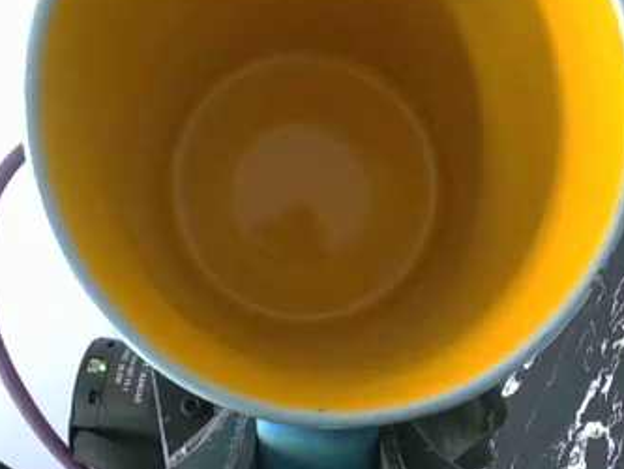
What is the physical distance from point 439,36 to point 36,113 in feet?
0.235

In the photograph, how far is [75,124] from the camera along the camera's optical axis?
0.104m

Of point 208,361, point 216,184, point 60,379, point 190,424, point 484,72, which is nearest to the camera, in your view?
point 208,361

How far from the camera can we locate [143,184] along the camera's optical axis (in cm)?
13.2

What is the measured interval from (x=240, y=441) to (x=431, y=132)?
7.2cm

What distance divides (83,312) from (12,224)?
11.6 centimetres

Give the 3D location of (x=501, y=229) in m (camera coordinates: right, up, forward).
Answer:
(0.032, 0.001, 0.126)

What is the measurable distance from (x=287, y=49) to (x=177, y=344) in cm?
7.0

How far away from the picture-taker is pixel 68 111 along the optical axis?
3.99 inches

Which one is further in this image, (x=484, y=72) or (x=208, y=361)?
(x=484, y=72)

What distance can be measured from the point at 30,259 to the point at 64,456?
1.674 feet

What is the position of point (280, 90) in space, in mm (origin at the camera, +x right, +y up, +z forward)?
(-6, 28, 150)

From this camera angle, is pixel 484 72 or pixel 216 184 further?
pixel 216 184

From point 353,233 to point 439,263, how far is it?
0.065ft

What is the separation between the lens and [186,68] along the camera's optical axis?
135 millimetres

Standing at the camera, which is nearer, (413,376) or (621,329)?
(413,376)

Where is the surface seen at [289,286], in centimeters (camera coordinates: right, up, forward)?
(-0.5, -1.1, 15.2)

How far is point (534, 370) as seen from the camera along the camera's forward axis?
696 mm

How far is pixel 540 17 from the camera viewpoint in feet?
0.369

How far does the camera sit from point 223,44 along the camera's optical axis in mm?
139

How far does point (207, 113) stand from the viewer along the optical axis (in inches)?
5.80

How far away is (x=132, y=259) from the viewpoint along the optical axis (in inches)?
4.46

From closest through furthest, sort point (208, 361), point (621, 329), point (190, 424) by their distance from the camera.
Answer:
1. point (208, 361)
2. point (190, 424)
3. point (621, 329)
